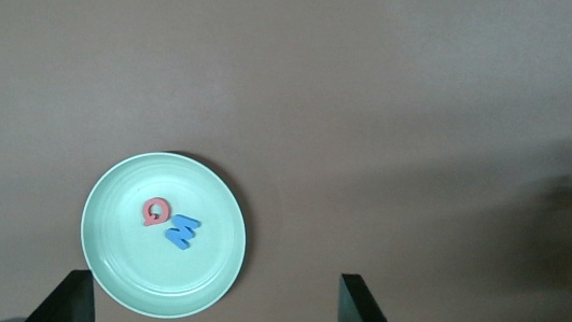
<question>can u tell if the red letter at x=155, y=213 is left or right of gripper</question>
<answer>Left</answer>
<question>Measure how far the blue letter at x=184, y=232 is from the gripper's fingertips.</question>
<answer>34.7 cm</answer>
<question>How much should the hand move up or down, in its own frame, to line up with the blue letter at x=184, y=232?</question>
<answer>8.1 cm down</answer>
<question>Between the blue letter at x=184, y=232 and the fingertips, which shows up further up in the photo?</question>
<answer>The blue letter at x=184, y=232</answer>
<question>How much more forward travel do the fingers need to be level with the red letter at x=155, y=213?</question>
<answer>34.0 cm</answer>
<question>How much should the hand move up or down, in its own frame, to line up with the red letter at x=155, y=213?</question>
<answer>6.1 cm down</answer>
